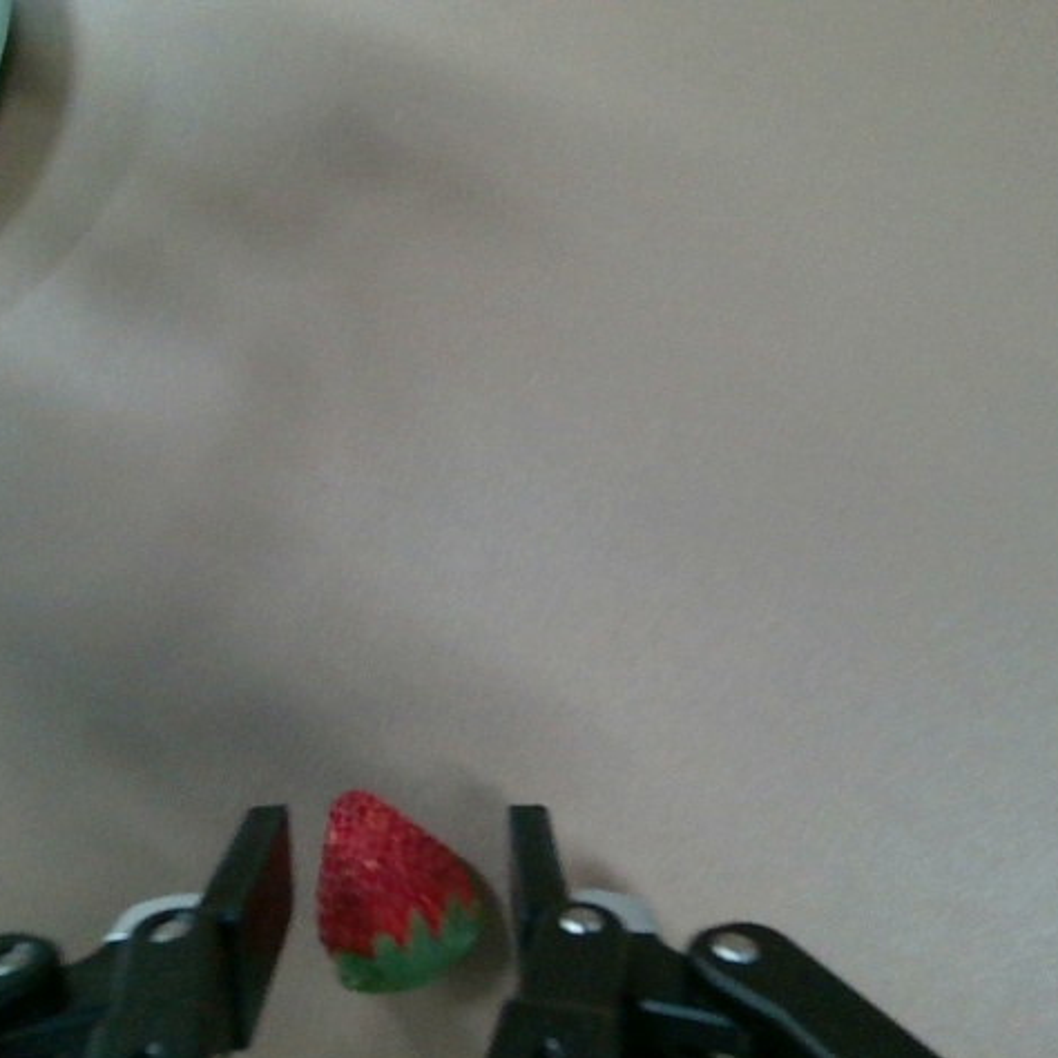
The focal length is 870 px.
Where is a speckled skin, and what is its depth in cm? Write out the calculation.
Position in the image: (391, 891)
Edge pixels: (324, 842), (448, 965)
Size in the image = sqrt((448 - 324)**2 + (965 - 842)**2) = 175 px
Actual size ~ 3.2 cm
Depth = focal length * actual size / size in the image = 870 * 3.2 / 175 = 15.9 cm
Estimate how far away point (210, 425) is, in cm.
23.4
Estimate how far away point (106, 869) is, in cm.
19.9
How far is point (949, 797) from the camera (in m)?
0.166
